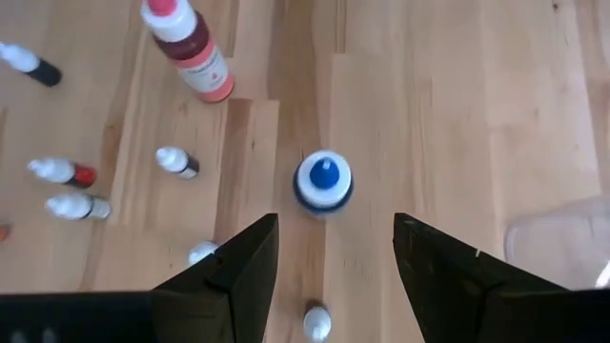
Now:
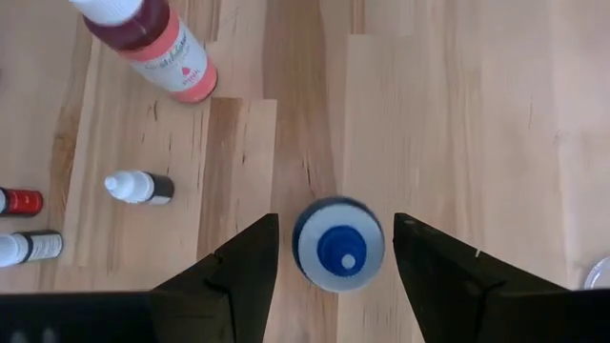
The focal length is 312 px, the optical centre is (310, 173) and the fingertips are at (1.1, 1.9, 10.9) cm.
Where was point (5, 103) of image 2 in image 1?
[67, 100]
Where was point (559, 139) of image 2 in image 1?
[490, 131]
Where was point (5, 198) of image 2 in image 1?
[74, 169]
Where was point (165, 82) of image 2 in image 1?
[198, 84]
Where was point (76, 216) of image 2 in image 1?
[121, 187]
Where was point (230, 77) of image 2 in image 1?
[243, 83]
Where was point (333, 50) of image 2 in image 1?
[321, 64]
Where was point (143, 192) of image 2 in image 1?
[180, 164]
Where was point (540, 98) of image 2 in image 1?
[476, 102]
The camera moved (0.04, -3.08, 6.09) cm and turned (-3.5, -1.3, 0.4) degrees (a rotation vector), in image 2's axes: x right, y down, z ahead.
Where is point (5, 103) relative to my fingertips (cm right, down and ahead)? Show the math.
Match in image 1: (67, 100)
Lens distortion: small
Without the rotation = (67, 100) rotated by (3.5, 1.3, -0.4) degrees = (74, 83)
Shift in x = 74 - 5 = 69 px
Pixels from centre = 74 - 310 = -236 px
Depth = (focal length * move right - pixels from centre * move ahead) / shift = (312 * 0.04 - (-236) * 6.09) / 69 = (12.48 - (-1437.24)) / 69 = 1449.72 / 69 = 21.0 cm
Right of the camera ≈ -20.9 cm
Down from the camera ≈ -4.8 cm
From the fingertips = (right, down, depth) - fingertips = (-20.9, -4.8, 21.0) - (1.1, 1.9, 10.9) = (-22.0, -6.7, 10.1) cm
Would the fingertips close on that exact spot? no
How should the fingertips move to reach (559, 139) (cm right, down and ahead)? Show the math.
Match in image 1: (490, 131)
Lens distortion: small
Without the rotation = (490, 131) rotated by (3.5, 1.3, -0.4) degrees = (501, 109)
Shift in x = 501 - 559 = -58 px
Pixels from centre = 501 - 310 = 191 px
Depth = (focal length * move right - pixels from centre * move ahead) / shift = (312 * 0.04 - 191 * 6.09) / (-58) = (12.48 - 1163.19) / (-58) = -1150.71 / (-58) = 19.8 cm
Right of the camera ≈ 16.0 cm
Down from the camera ≈ -2.2 cm
From the fingertips = (right, down, depth) - fingertips = (16.0, -2.2, 19.8) - (1.1, 1.9, 10.9) = (14.9, -4.1, 8.9) cm
Would the fingertips close on that exact spot? no
